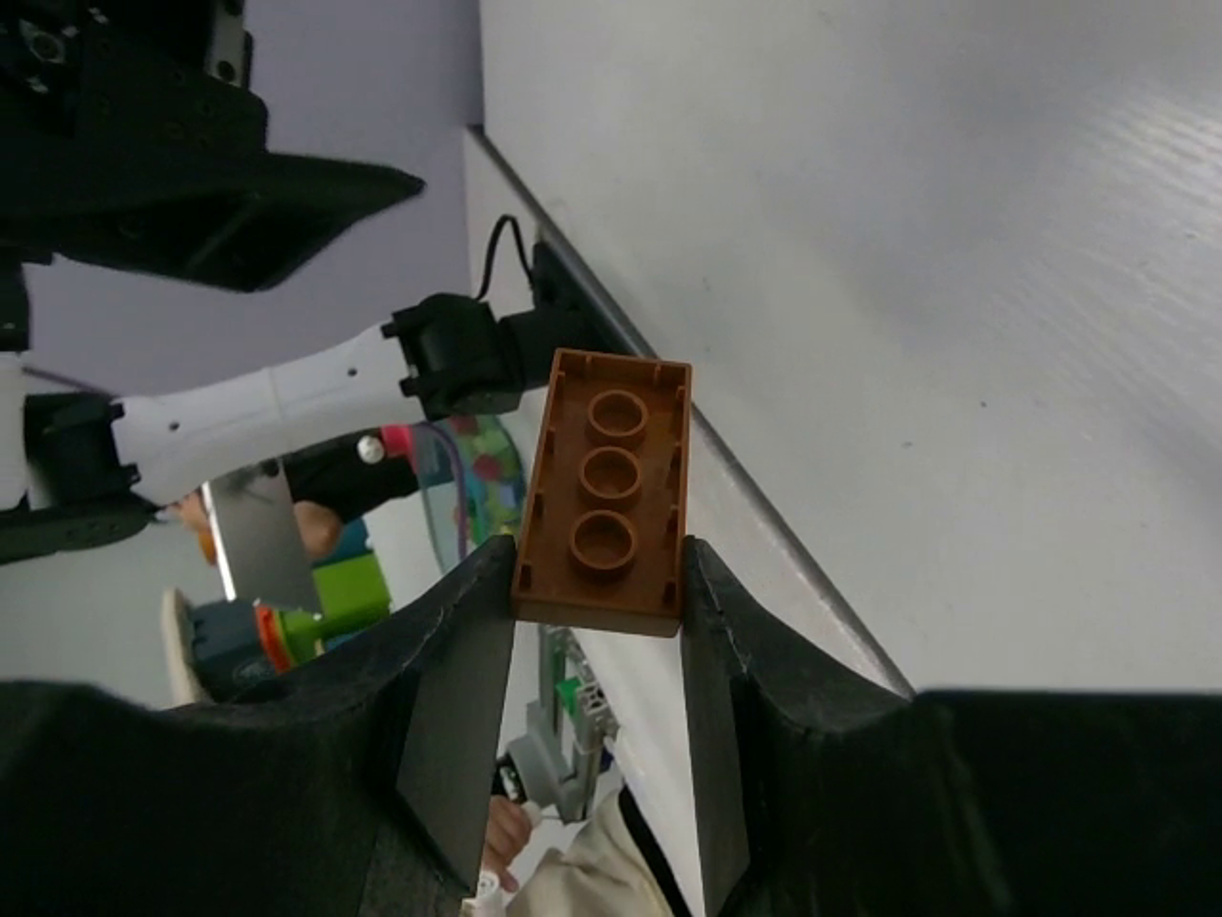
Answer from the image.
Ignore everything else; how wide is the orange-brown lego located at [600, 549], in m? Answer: Around 0.032 m.
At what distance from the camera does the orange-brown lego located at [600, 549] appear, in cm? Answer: Around 14.9 cm.
